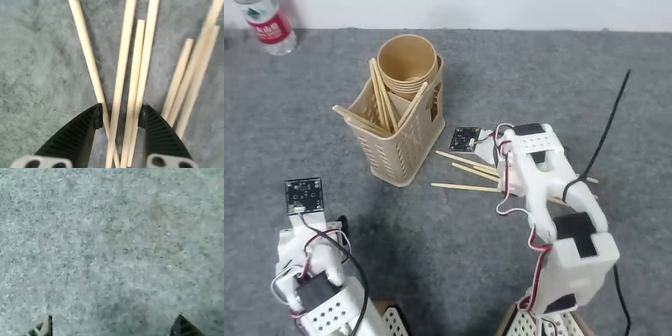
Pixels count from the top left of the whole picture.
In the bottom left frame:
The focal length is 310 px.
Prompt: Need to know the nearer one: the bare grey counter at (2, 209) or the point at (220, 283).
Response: the point at (220, 283)

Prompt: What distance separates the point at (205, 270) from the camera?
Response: approx. 15.4 centimetres

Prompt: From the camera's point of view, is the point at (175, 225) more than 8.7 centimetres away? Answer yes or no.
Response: yes

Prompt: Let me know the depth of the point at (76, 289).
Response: approx. 15.8 centimetres

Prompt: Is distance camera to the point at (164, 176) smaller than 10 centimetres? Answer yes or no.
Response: no

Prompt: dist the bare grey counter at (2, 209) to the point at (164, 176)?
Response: approx. 9.4 centimetres

